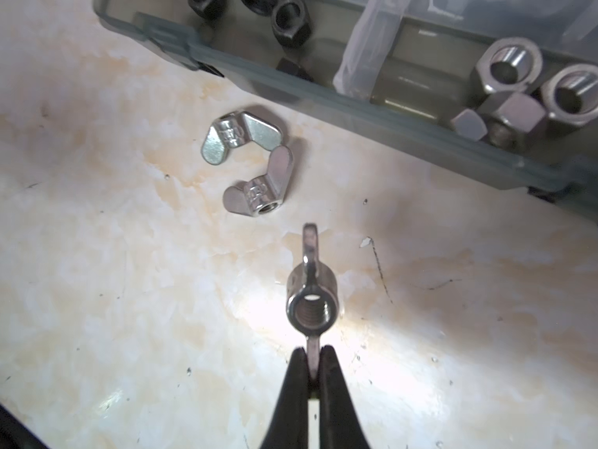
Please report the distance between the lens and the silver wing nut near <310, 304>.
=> That's 9.4 centimeters.
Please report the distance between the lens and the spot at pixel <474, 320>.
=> That's 12.6 centimeters.
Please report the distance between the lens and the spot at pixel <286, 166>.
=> That's 14.4 centimeters.
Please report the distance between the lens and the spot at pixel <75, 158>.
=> That's 22.3 centimeters.
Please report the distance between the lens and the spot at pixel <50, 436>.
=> That's 23.4 centimeters.
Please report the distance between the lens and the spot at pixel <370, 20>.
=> That's 9.1 centimeters.
